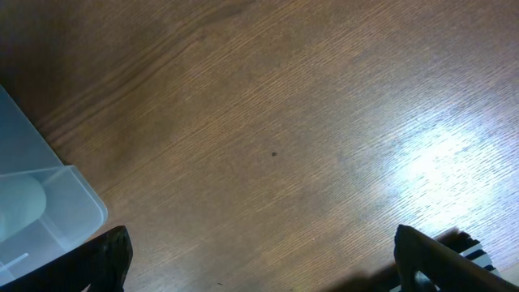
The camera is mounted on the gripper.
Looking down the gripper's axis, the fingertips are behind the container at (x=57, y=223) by 16 centimeters.
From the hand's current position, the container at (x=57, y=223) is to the left.
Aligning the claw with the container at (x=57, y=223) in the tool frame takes 23 centimeters left and 14 centimeters down.
